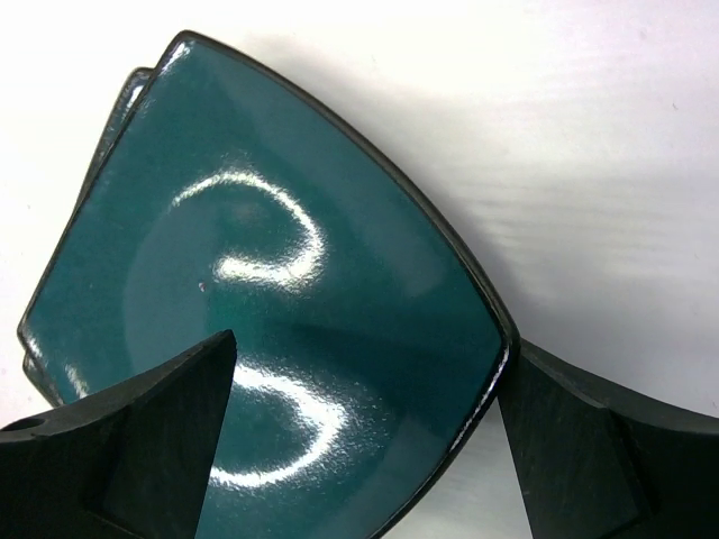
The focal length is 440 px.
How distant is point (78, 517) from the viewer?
0.068 m

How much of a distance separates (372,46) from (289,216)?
3.03 inches

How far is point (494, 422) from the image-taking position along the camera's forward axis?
16.3 centimetres

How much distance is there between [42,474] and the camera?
0.198 ft

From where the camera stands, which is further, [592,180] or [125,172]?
[125,172]

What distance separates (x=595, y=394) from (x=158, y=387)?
91 millimetres

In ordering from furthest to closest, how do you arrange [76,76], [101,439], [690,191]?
1. [76,76]
2. [690,191]
3. [101,439]

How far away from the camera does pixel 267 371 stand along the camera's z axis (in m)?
0.166

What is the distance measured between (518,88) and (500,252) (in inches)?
2.29

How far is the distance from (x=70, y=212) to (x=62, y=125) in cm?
4.8

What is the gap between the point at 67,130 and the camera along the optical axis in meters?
0.239

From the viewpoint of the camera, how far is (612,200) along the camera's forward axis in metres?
0.146

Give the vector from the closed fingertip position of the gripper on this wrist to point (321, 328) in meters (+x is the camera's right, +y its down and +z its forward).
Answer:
(-0.013, -0.004, 0.008)

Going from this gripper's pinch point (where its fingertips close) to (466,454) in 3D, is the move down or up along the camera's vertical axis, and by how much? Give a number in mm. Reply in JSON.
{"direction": "down", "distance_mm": 46}

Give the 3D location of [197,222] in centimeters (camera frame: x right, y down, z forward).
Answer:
(-6.7, -2.0, 17.7)

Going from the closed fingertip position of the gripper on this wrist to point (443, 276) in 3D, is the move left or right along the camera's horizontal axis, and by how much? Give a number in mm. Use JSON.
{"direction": "right", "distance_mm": 27}

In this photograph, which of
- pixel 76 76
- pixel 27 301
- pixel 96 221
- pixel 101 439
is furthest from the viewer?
pixel 27 301

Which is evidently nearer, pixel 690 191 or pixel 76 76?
pixel 690 191

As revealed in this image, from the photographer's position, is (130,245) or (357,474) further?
(130,245)

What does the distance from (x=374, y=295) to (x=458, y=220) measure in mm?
45

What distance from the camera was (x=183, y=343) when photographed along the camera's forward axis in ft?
0.609

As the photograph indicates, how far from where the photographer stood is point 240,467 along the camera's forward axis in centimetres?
17.1

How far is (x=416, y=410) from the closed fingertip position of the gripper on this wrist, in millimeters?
29

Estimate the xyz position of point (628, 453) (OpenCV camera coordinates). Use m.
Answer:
(0.043, 0.029, 0.071)

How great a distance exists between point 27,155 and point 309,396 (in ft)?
0.744

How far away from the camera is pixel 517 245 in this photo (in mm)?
157

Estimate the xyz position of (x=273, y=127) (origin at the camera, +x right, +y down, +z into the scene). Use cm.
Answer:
(-3.3, -5.2, 15.9)
